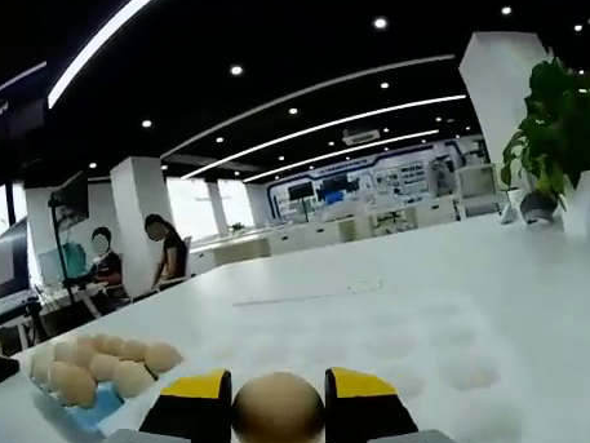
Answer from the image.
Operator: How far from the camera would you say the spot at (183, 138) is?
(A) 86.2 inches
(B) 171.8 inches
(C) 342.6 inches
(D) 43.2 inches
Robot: (B)
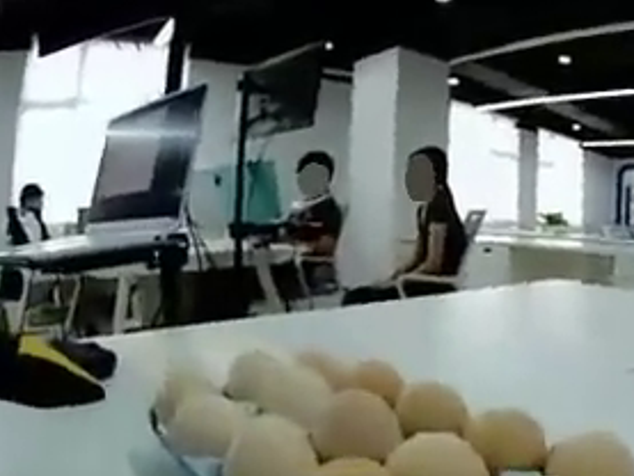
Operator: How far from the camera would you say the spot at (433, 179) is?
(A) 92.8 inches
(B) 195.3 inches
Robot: (A)
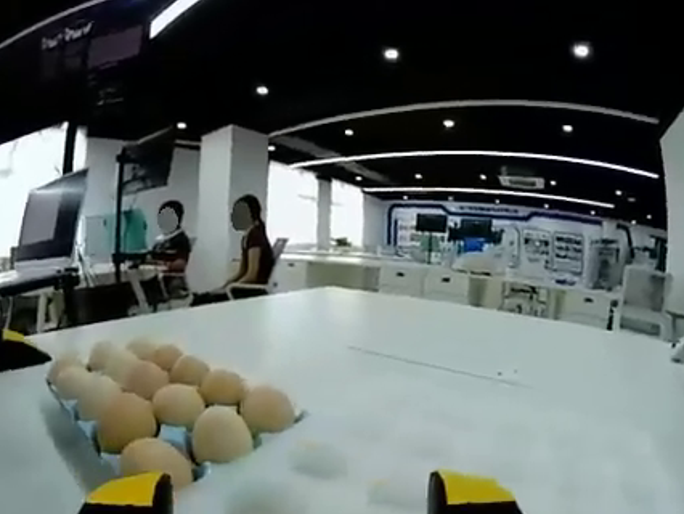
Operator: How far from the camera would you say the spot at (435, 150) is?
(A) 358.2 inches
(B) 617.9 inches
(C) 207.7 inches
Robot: (C)
